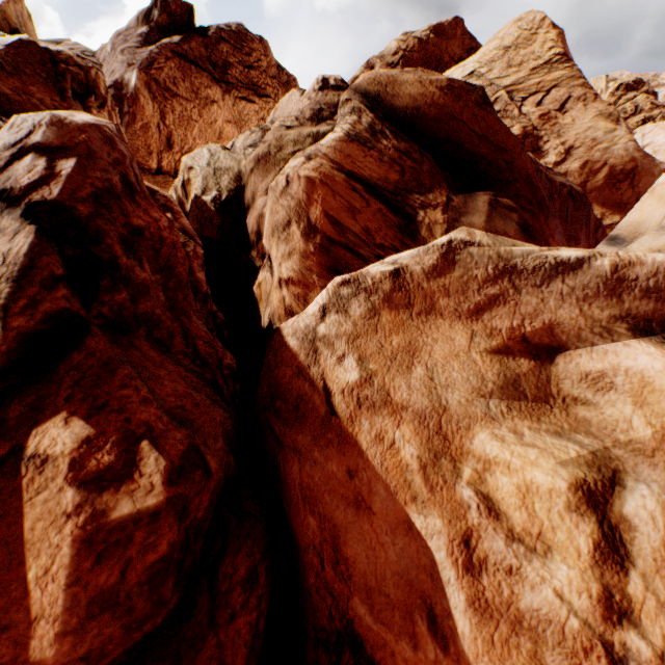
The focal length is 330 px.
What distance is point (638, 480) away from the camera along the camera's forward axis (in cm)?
346

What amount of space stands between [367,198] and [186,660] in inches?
349

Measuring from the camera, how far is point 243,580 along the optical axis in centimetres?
397

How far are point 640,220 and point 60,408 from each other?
28.0 ft

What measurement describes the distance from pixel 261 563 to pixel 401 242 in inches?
290

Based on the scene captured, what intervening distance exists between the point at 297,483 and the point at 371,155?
338 inches

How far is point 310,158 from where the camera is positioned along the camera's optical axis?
27.6ft

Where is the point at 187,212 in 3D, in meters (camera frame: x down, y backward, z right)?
(-4.98, -13.80, -6.01)

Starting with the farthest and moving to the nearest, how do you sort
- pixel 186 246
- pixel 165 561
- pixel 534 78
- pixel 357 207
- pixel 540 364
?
pixel 534 78, pixel 357 207, pixel 186 246, pixel 540 364, pixel 165 561

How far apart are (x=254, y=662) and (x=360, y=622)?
1351mm

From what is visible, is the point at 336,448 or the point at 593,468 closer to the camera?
the point at 593,468

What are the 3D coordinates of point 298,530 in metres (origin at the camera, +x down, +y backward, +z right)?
(2.88, -4.84, -0.49)

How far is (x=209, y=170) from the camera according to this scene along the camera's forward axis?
41.0ft

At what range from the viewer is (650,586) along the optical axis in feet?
10.8

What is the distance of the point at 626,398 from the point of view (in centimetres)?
366

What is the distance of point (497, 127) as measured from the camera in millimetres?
9781

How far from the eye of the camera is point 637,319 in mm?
3779

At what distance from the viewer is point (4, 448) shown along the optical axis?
10.4 feet

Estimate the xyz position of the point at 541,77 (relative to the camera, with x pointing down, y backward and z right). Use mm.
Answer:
(-25006, -32594, 20524)

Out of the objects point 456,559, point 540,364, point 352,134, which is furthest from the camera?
point 352,134

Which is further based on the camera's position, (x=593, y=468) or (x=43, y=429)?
(x=593, y=468)

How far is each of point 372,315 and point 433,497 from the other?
261cm

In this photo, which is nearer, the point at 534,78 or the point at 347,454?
the point at 347,454
